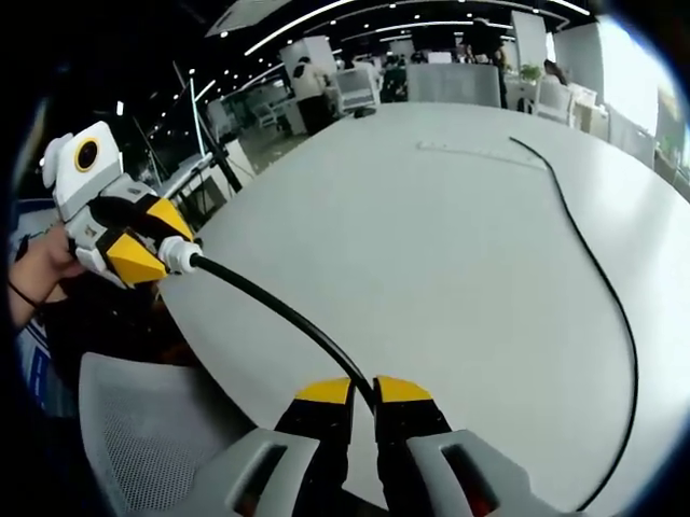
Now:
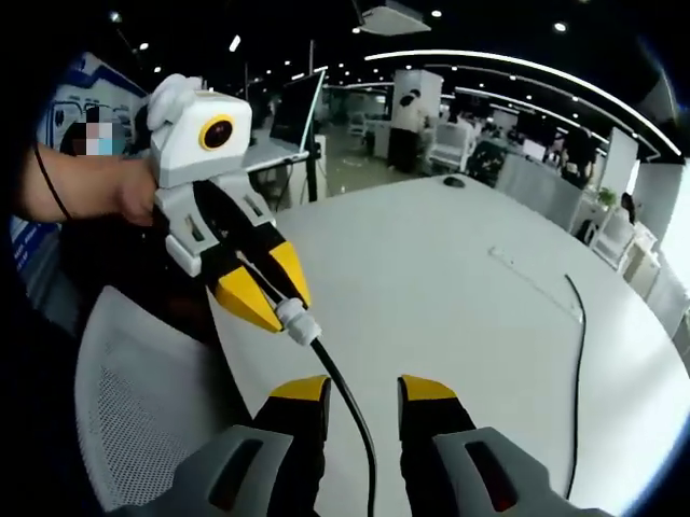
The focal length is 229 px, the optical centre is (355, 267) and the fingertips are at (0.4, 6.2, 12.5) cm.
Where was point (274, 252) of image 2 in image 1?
[151, 210]
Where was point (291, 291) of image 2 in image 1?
[170, 232]
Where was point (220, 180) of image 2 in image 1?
[107, 190]
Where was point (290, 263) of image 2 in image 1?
[166, 212]
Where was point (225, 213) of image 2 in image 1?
[114, 210]
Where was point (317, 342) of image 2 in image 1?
[205, 262]
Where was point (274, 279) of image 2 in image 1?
[155, 232]
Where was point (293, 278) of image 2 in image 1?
[170, 222]
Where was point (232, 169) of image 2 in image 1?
[115, 177]
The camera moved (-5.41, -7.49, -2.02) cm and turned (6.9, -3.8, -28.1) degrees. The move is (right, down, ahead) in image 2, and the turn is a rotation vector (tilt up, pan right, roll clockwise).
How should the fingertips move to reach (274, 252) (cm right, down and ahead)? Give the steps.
Same point in image 1: (151, 210)
Lens distortion: too large to triangulate
Estimated depth ≈ 14.4 cm
Right of the camera ≈ -5.3 cm
Down from the camera ≈ -1.0 cm
From the fingertips = (right, down, depth) - fingertips = (-5.3, -1.0, 14.4) - (0.4, 6.2, 12.5) = (-5.7, -7.2, 1.9) cm
Is that point where the fingertips would close? no
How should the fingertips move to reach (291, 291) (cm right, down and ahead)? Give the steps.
Same point in image 1: (170, 232)
Lens distortion: too large to triangulate
Estimated depth ≈ 14.5 cm
Right of the camera = (x - centre x) * depth / focal length = (291 - 355) * 14.5 / 229 = -4.1 cm
Down from the camera = (y - centre y) * depth / focal length = (291 - 267) * 14.5 / 229 = 1.5 cm
From the fingertips = (right, down, depth) - fingertips = (-4.1, 1.5, 14.5) - (0.4, 6.2, 12.5) = (-4.5, -4.7, 2.0) cm
Is that point where the fingertips would close? no
